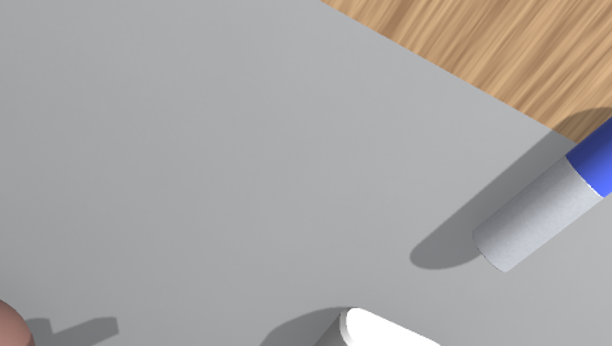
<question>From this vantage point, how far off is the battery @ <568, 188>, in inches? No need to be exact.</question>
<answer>It's about 6 inches away.</answer>
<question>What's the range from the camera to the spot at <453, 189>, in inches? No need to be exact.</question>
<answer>Its depth is about 6 inches.</answer>
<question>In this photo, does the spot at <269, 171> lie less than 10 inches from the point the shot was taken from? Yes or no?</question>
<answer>yes</answer>
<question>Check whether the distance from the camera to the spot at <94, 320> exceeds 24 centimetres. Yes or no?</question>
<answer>no</answer>
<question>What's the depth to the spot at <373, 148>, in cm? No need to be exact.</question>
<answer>The camera is 15 centimetres from the spot at <373, 148>.</answer>
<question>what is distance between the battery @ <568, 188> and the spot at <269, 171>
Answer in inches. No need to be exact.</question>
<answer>Roughly 3 inches in a straight line.</answer>
